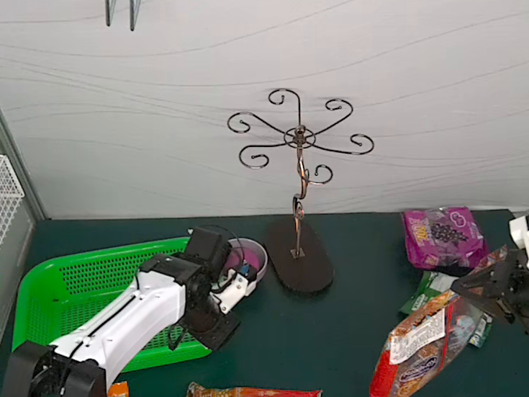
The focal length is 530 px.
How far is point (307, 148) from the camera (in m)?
0.914
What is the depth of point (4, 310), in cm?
112.1
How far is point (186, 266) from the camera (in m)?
0.676
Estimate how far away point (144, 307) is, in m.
0.594
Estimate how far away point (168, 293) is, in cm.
63.4
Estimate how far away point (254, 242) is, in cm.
111.4
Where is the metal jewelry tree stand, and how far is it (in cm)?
(299, 253), 114.5 cm
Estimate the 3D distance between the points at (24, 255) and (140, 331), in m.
0.753
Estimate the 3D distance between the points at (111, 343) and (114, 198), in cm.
78.3
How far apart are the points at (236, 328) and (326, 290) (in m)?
0.321
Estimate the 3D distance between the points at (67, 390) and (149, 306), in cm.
12.3
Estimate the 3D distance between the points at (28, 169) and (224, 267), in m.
0.641
